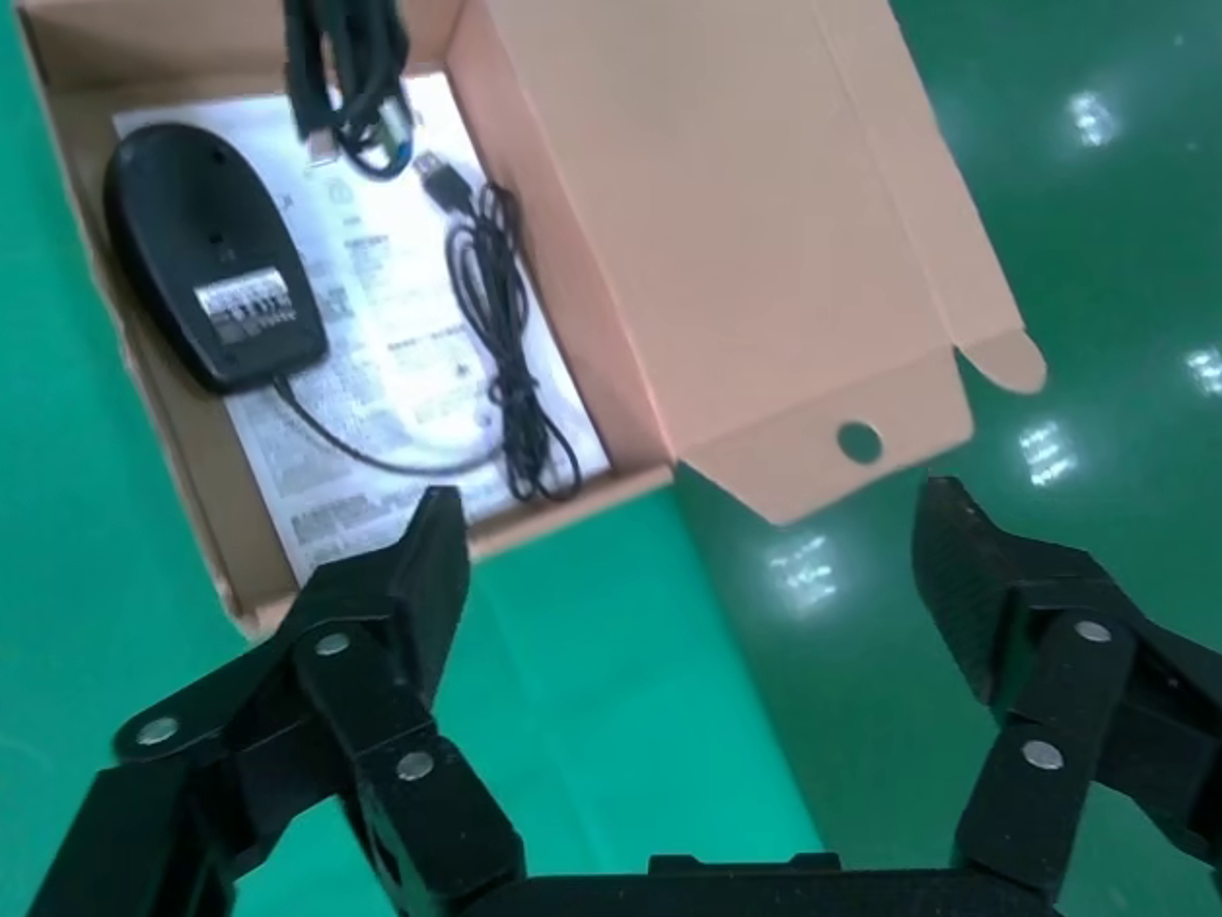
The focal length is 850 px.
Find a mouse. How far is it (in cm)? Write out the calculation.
Position in the image: (213, 252)
Edge pixels: (145, 127), (272, 382)
Size in the image = sqrt((272 - 145)^2 + (382 - 127)^2) = 285 px
Physical size ≈ 10.6 cm
Depth = focal length * physical size / size in the image = 850 * 10.6 / 285 = 31.6 cm
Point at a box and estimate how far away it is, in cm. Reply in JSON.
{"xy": [248, 563], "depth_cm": 33.5}
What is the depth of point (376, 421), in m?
0.369
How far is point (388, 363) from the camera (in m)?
0.376
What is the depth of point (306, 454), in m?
0.353
